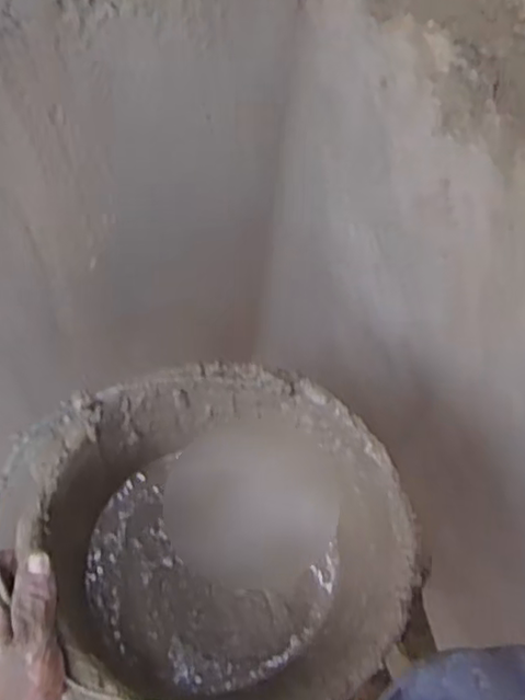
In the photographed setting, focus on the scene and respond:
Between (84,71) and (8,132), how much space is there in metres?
0.09

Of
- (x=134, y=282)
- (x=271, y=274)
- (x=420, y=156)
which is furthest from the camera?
(x=271, y=274)

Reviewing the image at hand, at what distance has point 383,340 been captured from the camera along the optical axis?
1.06 m

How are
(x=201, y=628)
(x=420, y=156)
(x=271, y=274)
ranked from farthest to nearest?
1. (x=271, y=274)
2. (x=420, y=156)
3. (x=201, y=628)

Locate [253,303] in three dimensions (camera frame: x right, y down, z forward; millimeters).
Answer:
(-16, -83, 1306)

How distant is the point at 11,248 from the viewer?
0.83 m

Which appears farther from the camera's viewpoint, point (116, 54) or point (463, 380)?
point (463, 380)

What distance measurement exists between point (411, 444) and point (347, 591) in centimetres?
52.5

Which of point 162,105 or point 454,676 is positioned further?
point 162,105

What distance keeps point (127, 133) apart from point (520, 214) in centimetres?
41.6

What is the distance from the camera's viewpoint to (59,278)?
0.92 m

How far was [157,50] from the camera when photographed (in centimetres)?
71.0

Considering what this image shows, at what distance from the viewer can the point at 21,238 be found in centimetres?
82.3

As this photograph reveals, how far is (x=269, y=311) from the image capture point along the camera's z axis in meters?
1.33

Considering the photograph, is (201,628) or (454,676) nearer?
(454,676)

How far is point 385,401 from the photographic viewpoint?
45.09 inches

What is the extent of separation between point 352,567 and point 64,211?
0.50 metres

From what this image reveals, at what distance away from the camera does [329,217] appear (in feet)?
3.29

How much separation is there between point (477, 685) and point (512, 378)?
53.2cm

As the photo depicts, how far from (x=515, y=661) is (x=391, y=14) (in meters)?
0.56

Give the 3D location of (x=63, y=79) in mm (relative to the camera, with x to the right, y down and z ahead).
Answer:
(-187, -254, 676)

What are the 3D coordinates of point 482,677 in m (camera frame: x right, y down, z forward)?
(0.113, 0.167, 0.375)

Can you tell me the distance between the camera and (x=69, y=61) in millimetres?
664
